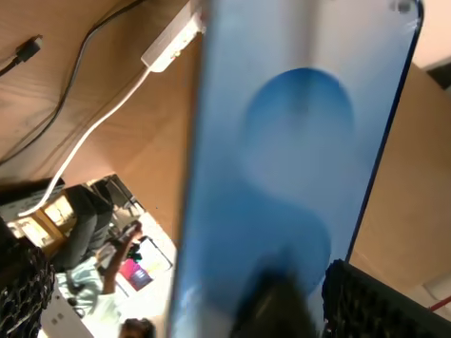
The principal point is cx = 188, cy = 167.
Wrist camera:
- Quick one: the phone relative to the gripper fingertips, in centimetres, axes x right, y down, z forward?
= (3.7, -6.8, -0.2)
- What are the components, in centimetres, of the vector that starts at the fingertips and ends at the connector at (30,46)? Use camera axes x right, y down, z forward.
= (-16.1, -15.8, 22.0)
